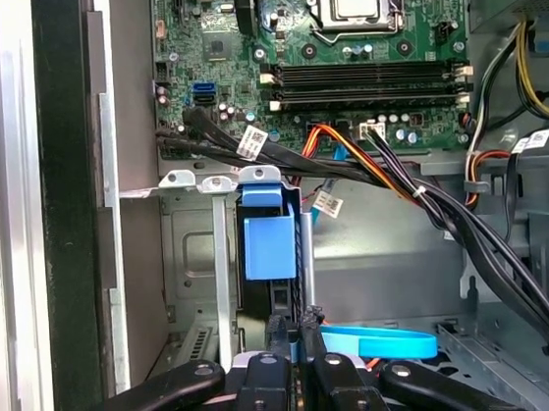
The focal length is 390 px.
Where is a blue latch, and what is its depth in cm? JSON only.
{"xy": [381, 342], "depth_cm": 15.8}
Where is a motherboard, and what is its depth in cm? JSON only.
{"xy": [283, 35], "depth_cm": 29.8}
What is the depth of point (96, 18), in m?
0.15
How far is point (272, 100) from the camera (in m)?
0.28
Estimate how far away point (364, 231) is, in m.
0.32
